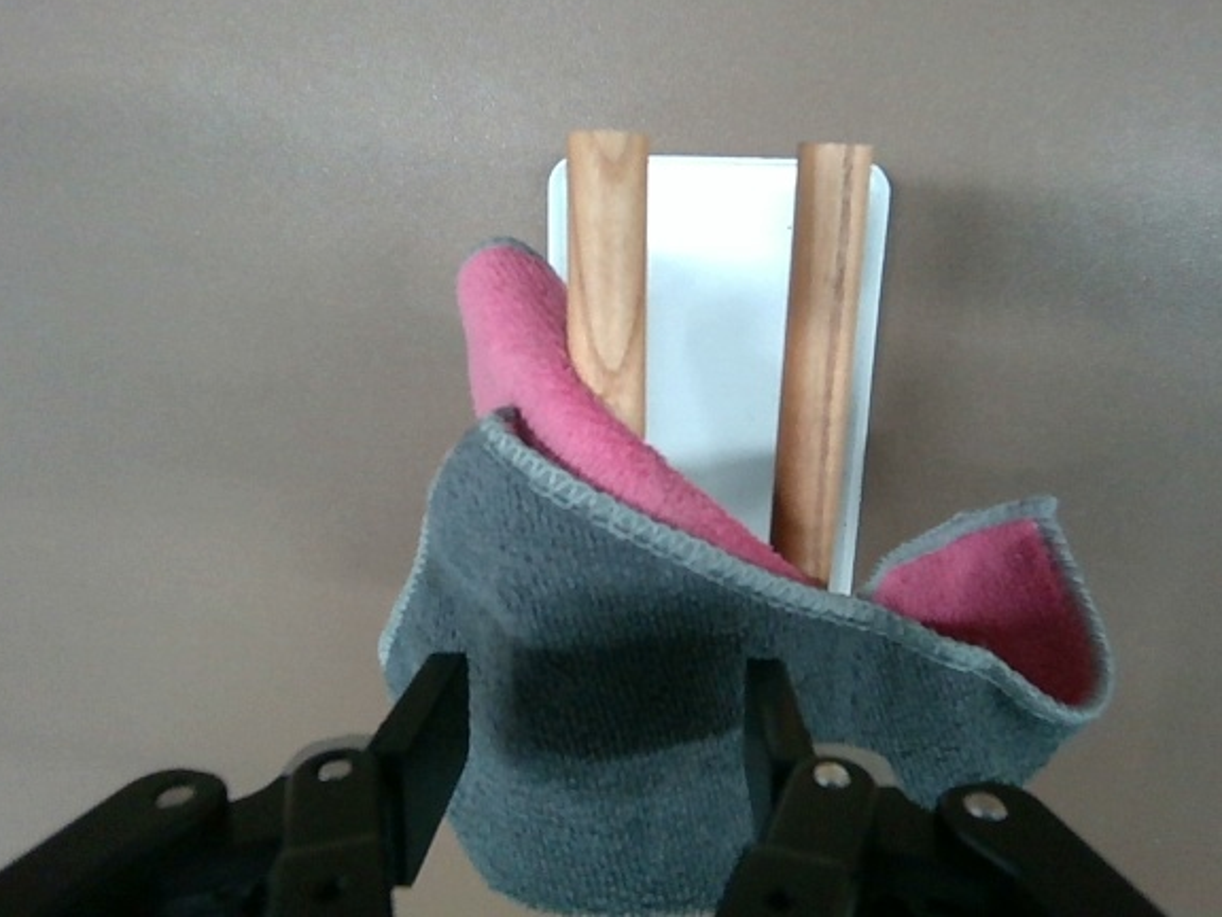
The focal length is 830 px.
<question>Judging by the image, how wide do you think the sticks is? Roughly is fine.</question>
<answer>Best guess: 14 mm.</answer>
<question>Need depth of the cloth from the camera. Roughly is fine.</question>
<answer>157 mm, roughly.</answer>
<question>What is the true length of the sticks, not its size in pixels? Roughly is fine.</question>
<answer>Approximately 47 mm.</answer>
<question>At what distance from the camera does the sticks appear? Roughly is fine.</question>
<answer>About 144 mm from the camera.</answer>
